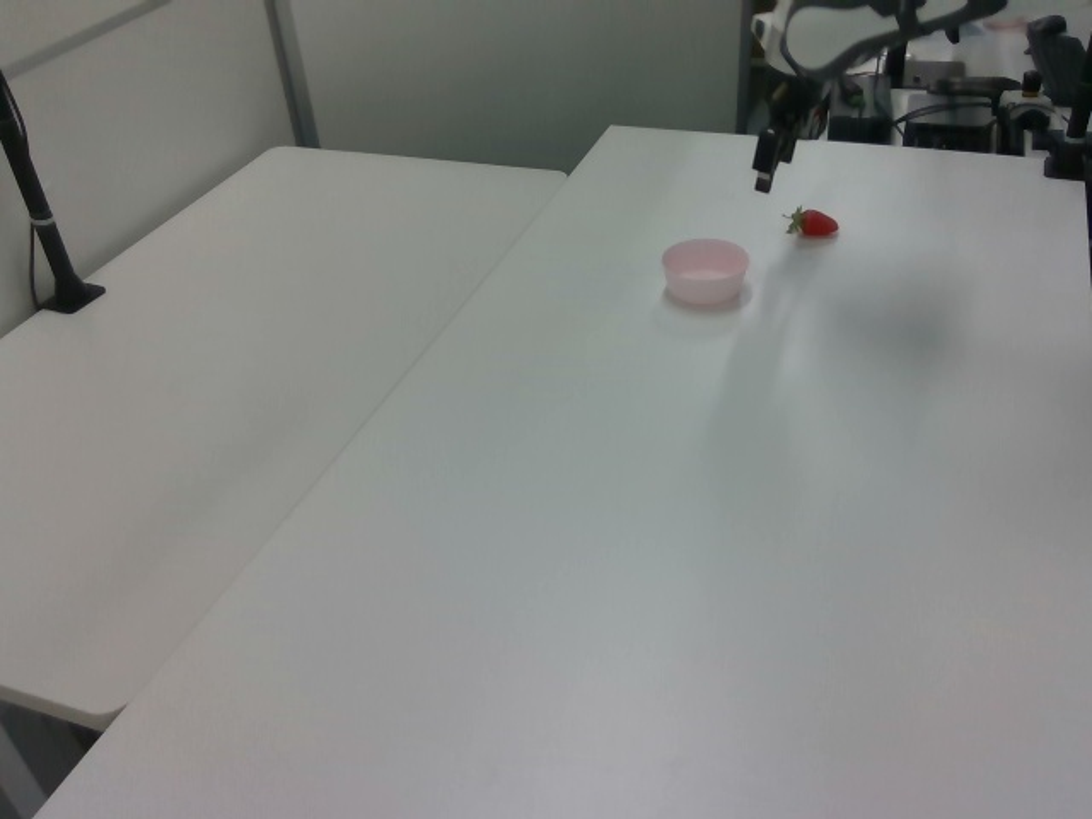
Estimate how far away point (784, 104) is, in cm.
133.3
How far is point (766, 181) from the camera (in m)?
1.401
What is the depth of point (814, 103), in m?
1.338
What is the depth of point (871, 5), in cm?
108.5
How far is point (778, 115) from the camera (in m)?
1.345
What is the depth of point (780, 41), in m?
1.277
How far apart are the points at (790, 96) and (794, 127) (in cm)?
5.4
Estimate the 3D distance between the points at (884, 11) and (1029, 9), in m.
0.138
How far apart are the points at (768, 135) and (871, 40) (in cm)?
24.5
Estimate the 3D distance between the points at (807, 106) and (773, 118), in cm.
4.5
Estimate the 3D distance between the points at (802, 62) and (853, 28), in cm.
7.1
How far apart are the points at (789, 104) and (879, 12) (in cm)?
25.3
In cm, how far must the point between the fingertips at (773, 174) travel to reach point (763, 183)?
5.6
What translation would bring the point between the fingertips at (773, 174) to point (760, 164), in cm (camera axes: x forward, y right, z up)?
-7.8, -3.5, -0.4
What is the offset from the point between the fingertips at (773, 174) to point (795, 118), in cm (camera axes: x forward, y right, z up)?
-6.6, 1.5, 6.0
